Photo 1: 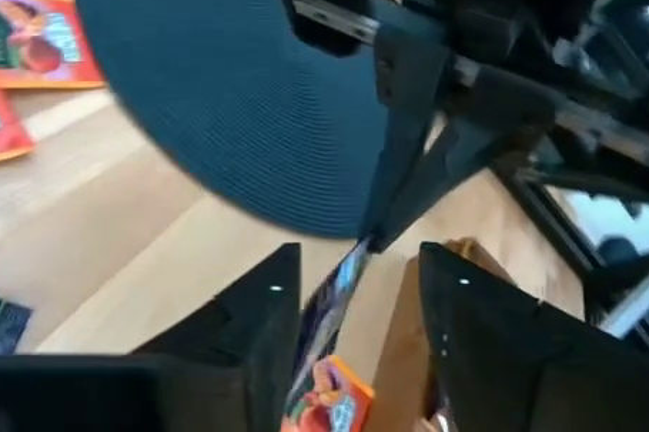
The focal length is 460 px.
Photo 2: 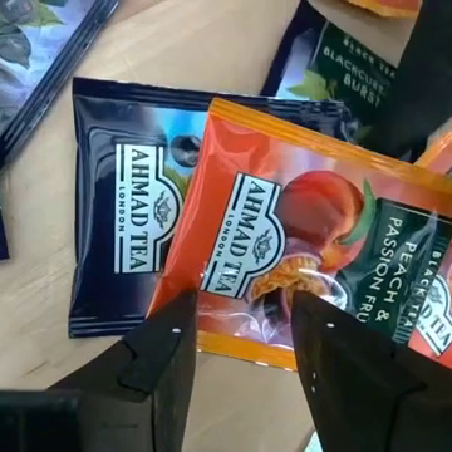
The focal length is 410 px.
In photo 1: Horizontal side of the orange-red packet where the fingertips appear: right
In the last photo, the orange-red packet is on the right.
